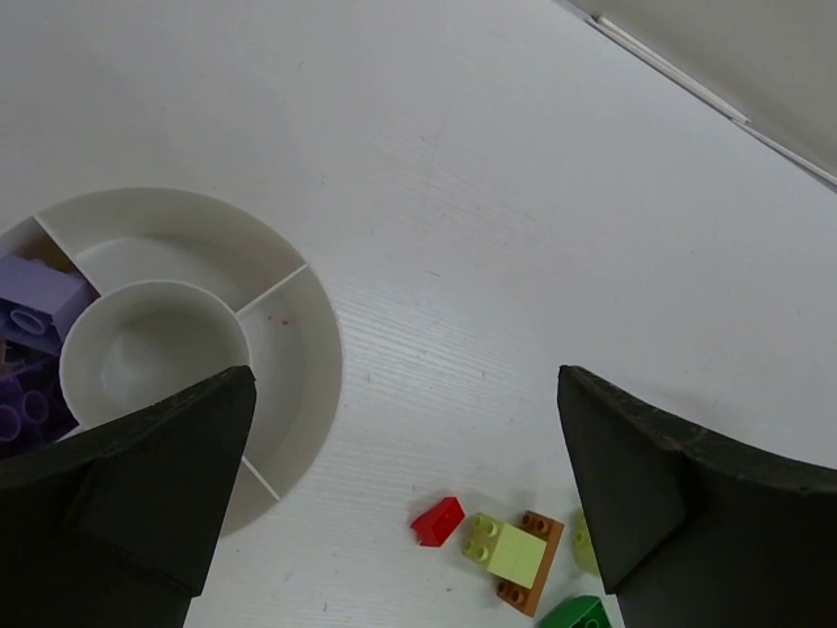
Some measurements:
Scanning the photo from top to bottom, which of the small green curved brick located at (498, 546) or the lilac brick located at (42, 300) would you reach first? -> the lilac brick
To separate the lilac brick located at (42, 300) from the gripper, is it good advice to move the lilac brick located at (42, 300) toward the camera image's right? -> no
If the lilac brick located at (42, 300) and the small green curved brick located at (498, 546) were slid sideways until both sat on one line of sight from the camera, which would block the view of the other, the lilac brick located at (42, 300) or the small green curved brick located at (498, 546)? -> the lilac brick
Would shifting the gripper slightly rightward, as seen by the camera, bring it nearer to the lilac brick located at (42, 300)? -> no
To back off from the small green curved brick located at (498, 546), should the gripper head right or left in the camera's view? -> left
In a re-render with exponential distance fog, which would show stronger contrast, the lilac brick located at (42, 300) or the small green curved brick located at (498, 546)? -> the lilac brick
